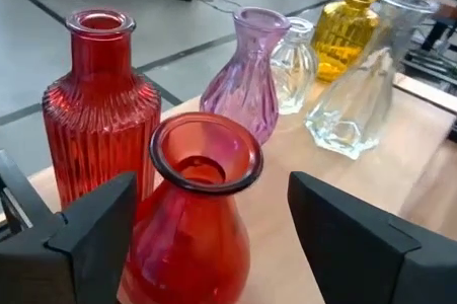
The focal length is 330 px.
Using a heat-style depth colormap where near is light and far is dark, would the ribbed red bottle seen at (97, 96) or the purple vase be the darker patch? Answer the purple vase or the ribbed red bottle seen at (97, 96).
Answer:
The purple vase.
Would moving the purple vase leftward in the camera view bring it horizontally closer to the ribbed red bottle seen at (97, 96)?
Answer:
Yes.
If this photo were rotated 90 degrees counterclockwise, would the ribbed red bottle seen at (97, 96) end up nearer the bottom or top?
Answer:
Bottom.
